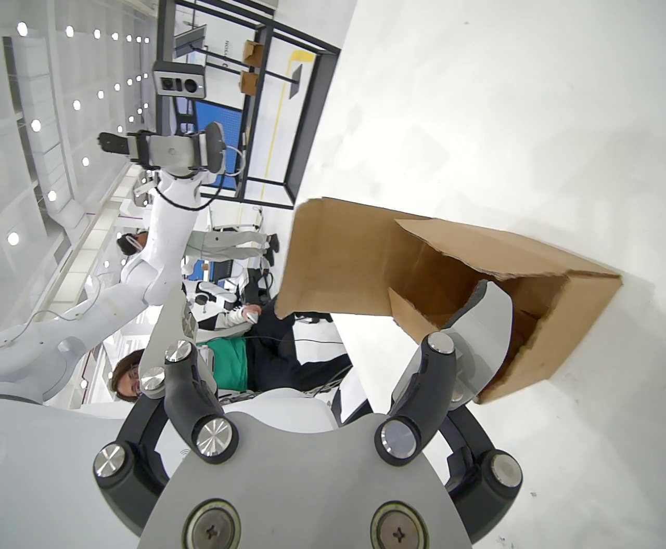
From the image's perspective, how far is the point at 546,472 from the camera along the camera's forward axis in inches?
6.08

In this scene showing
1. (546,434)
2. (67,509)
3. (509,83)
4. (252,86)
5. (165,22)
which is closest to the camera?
(546,434)

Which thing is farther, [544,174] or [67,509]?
[67,509]

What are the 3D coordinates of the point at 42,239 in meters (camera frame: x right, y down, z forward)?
(-4.002, -0.479, 3.562)

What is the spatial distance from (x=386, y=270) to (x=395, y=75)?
0.30 m

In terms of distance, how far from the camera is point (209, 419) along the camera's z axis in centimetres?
6.5

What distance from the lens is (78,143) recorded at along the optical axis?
12.972 feet

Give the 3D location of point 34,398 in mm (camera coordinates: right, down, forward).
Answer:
(-459, 210, 389)

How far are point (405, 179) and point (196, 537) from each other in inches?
12.90

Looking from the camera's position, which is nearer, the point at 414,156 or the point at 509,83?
the point at 509,83

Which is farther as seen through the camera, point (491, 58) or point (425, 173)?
point (425, 173)

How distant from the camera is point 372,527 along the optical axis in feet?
0.15

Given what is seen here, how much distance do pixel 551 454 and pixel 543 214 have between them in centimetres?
16.8

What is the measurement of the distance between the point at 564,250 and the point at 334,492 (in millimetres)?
203

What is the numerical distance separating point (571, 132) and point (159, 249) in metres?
0.60

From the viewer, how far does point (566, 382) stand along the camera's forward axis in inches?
5.90

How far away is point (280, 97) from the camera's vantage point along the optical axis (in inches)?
121.10

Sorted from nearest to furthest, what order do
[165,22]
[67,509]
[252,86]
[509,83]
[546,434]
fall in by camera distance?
[546,434], [509,83], [67,509], [165,22], [252,86]

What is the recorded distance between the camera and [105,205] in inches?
177.21

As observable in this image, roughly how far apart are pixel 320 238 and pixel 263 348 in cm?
125.1

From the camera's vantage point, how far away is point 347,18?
1720mm

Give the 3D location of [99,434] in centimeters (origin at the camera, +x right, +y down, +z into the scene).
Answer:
(-27.9, 21.3, 31.6)

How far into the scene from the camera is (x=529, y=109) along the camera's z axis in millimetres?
171
